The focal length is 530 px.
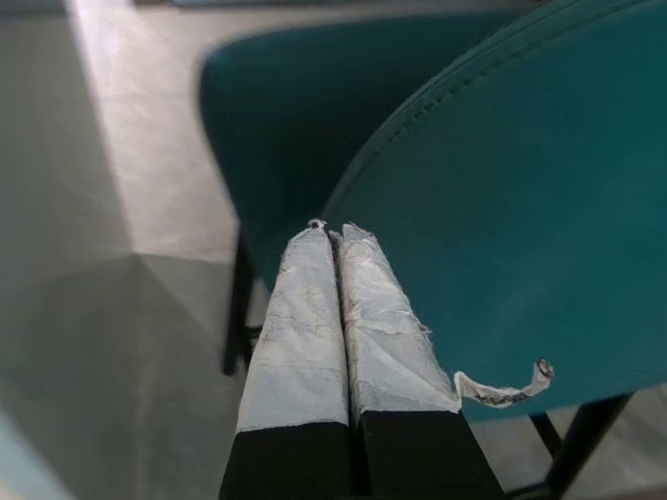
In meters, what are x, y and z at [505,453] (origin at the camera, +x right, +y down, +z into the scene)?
(0.287, 0.345, 0.906)

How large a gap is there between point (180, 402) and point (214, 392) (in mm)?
60

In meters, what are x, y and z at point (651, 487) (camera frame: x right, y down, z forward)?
(0.525, 0.395, 0.906)

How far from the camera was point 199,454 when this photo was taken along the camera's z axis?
2.695ft

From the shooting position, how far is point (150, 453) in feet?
2.659

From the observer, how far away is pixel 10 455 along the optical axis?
16.39 inches

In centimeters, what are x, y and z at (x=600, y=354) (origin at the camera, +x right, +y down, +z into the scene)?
(14.0, 5.6, 29.1)

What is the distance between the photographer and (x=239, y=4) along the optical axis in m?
1.875

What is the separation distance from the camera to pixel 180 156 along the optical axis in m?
1.298

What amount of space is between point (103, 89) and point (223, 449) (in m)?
1.078

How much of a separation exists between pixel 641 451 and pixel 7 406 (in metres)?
0.989

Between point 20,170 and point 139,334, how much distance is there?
517mm

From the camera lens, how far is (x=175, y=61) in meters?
1.584

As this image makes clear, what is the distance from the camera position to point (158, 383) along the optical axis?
891 mm

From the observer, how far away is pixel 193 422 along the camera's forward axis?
85.7 cm

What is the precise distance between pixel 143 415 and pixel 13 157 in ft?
1.712

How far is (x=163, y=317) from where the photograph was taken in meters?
0.981
